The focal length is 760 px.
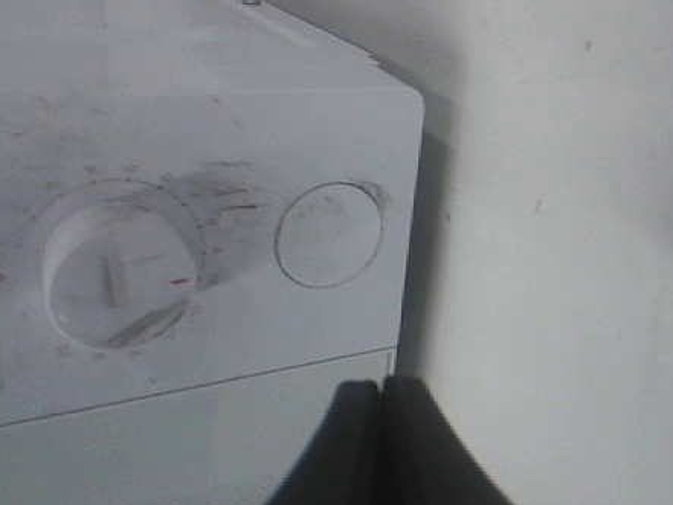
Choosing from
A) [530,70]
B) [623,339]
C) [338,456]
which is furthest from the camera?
[530,70]

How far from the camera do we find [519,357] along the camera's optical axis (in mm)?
228

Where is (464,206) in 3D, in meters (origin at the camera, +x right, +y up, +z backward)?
(0.042, 0.015, -0.247)

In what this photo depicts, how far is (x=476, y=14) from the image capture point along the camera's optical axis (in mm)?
232

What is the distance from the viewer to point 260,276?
0.231m

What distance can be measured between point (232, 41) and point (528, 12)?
0.355ft

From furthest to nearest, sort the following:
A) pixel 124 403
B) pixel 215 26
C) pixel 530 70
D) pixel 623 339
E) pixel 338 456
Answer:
pixel 215 26 → pixel 124 403 → pixel 530 70 → pixel 623 339 → pixel 338 456

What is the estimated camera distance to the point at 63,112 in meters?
0.191

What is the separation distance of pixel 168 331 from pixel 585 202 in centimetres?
12.3

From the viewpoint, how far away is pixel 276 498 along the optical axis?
0.084 meters

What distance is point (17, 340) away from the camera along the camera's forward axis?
0.690 ft

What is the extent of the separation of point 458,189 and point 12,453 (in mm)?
155

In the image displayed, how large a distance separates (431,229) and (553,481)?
0.094m

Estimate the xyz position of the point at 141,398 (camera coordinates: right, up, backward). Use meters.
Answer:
(-0.058, -0.044, -0.234)

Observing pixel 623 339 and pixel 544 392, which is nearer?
pixel 623 339

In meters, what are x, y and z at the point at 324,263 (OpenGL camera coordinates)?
(-0.004, -0.003, -0.237)

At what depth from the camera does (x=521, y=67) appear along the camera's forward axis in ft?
0.700

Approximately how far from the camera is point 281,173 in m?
0.219

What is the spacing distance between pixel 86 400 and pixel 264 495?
7.6 cm

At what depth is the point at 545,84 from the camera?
20.4cm

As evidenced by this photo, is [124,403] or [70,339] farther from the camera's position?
[124,403]

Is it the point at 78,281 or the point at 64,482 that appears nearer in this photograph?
the point at 78,281

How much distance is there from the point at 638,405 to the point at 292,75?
0.433 feet
